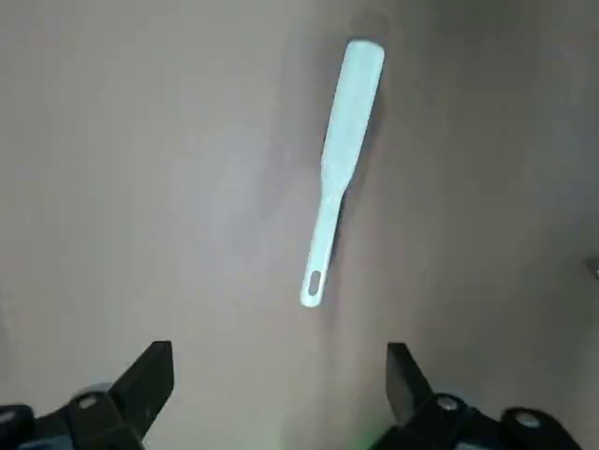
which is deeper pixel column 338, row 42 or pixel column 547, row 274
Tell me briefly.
Pixel column 547, row 274.

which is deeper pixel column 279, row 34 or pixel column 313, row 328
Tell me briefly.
Pixel column 313, row 328.

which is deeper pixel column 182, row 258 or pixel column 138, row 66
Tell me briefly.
Pixel column 182, row 258.

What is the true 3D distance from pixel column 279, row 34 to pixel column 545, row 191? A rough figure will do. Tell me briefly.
Somewhere around 35 cm.

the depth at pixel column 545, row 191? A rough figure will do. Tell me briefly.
Close to 43 cm.

